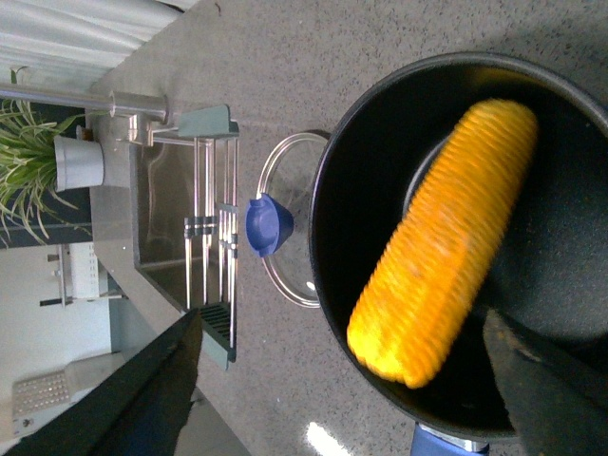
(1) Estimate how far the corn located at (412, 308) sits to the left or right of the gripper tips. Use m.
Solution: right 0.04 metres
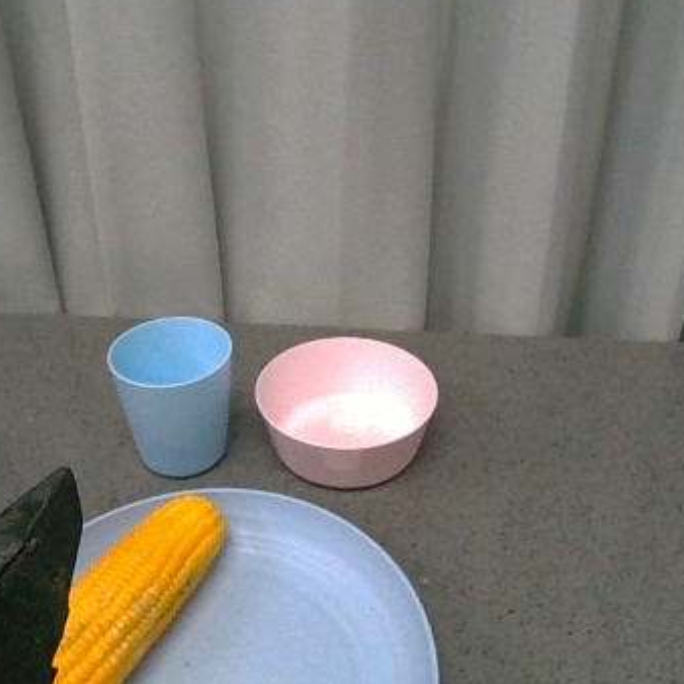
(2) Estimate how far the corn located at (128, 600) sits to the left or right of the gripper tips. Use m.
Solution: left 0.10 metres
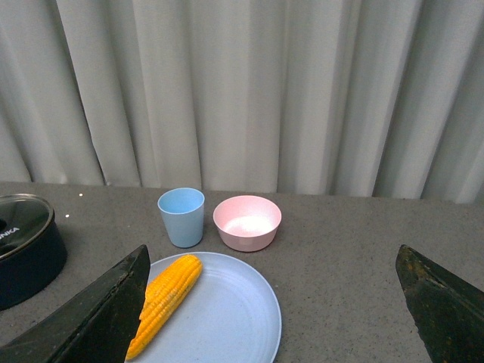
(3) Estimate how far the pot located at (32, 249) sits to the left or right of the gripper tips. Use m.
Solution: left 0.30 metres
